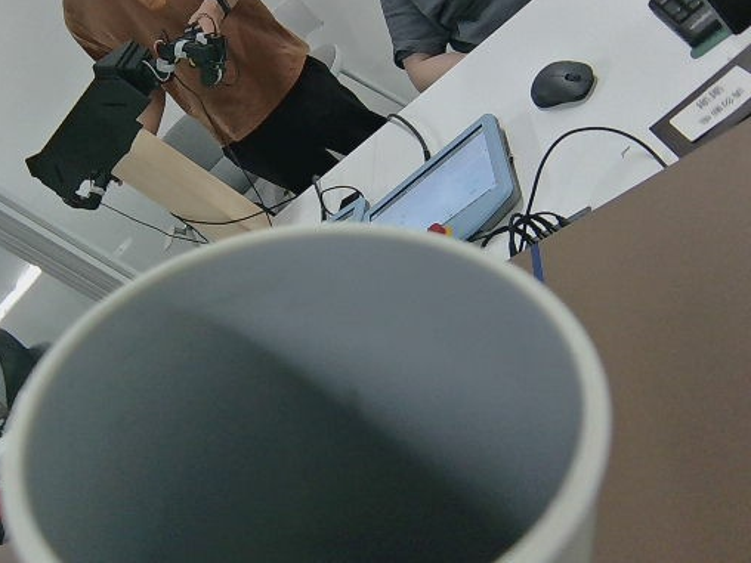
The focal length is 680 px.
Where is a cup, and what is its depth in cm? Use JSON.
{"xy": [328, 393], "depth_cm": 15.6}
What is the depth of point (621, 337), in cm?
57.2
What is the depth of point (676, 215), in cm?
59.7
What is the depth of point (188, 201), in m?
1.611
